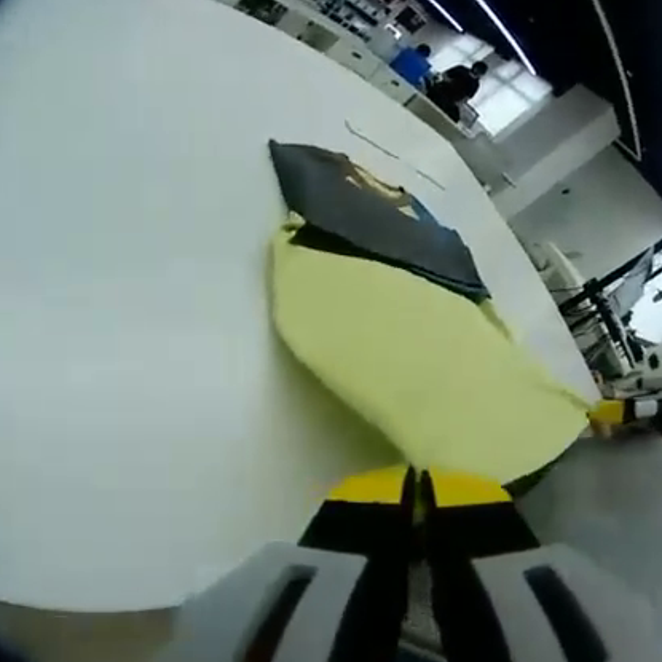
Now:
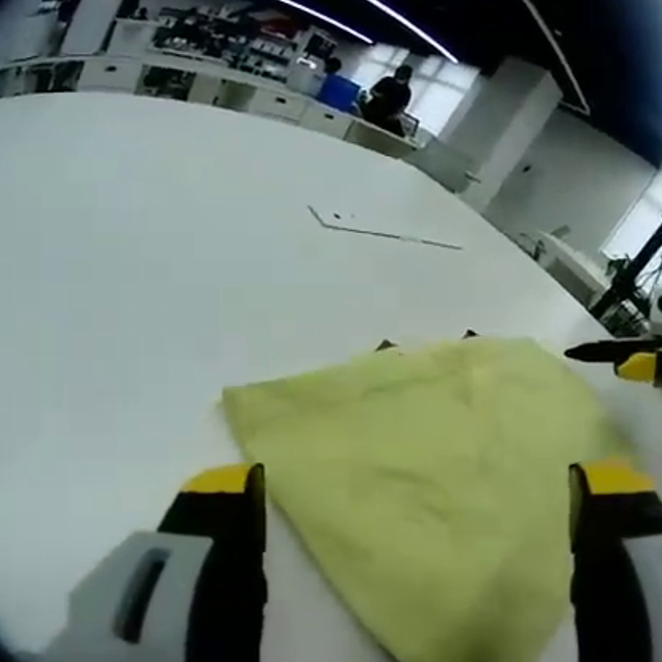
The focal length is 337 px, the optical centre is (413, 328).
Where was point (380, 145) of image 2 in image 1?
[432, 121]
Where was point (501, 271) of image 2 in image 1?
[470, 216]
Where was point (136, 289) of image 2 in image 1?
[237, 107]
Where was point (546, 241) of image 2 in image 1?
[555, 258]
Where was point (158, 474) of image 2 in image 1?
[225, 154]
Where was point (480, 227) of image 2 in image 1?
[476, 194]
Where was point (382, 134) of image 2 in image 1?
[437, 114]
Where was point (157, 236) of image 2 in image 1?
[251, 94]
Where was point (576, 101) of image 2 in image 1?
[631, 144]
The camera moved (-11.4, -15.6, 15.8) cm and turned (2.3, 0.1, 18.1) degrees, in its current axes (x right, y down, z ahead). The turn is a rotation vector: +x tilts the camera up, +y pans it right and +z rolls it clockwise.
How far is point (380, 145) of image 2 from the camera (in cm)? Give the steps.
Same point in image 1: (432, 121)
Lens distortion: too large to triangulate
Depth by eye ≈ 251.6 cm
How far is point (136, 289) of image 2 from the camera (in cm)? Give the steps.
Same point in image 1: (237, 107)
Lens distortion: too large to triangulate
Depth by eye ≈ 16.2 cm
